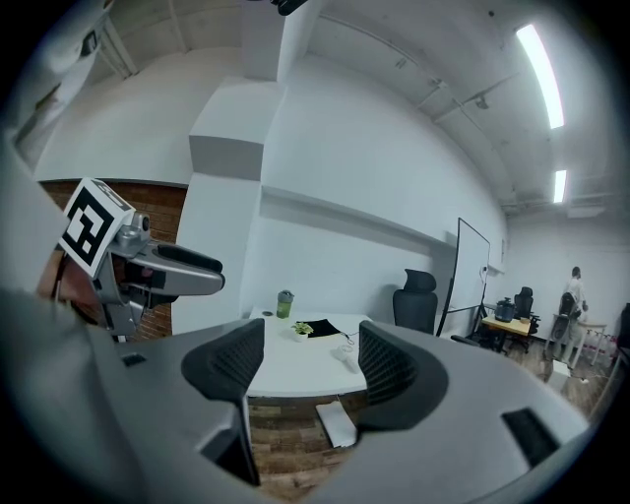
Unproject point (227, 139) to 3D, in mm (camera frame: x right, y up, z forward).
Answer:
(-401, 513, 543)

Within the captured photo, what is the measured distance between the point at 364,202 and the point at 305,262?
0.562 metres

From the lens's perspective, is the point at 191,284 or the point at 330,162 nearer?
the point at 191,284

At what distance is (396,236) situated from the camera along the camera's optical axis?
1.185 meters

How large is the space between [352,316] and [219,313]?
2.791 ft

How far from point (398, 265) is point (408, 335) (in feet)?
4.388

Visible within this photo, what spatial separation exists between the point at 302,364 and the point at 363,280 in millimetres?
810

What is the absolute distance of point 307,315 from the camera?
0.882m

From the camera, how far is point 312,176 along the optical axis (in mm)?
832

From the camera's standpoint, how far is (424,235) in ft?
3.693

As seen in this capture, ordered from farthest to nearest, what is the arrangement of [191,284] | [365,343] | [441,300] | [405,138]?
[441,300] > [405,138] > [191,284] > [365,343]

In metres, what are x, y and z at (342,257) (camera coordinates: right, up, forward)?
(0.205, -0.062, 1.061)

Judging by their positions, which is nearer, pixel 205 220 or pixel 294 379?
pixel 294 379

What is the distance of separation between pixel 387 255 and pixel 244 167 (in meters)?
1.188

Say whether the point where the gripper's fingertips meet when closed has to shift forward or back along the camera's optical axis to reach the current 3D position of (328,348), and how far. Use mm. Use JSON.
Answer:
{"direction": "forward", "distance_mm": 459}

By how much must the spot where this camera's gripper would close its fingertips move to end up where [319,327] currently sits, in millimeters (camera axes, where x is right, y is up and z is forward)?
(37, -367, 632)

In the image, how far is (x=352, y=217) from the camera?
107.4cm

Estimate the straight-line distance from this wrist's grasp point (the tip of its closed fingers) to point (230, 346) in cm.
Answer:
5.9

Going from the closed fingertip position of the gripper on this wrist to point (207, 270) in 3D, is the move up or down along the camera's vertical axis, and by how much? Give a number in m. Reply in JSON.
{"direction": "up", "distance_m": 0.029}

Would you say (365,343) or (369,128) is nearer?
(365,343)

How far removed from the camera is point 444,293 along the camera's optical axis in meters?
1.420

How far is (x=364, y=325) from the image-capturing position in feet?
0.275

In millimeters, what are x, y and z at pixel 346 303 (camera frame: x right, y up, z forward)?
(254, -420, 1080)

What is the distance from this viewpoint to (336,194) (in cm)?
87.1

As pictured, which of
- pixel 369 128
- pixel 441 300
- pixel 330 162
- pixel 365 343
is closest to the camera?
pixel 365 343

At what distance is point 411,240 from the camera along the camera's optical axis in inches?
48.74

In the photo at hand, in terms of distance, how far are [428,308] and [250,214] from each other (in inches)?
56.05
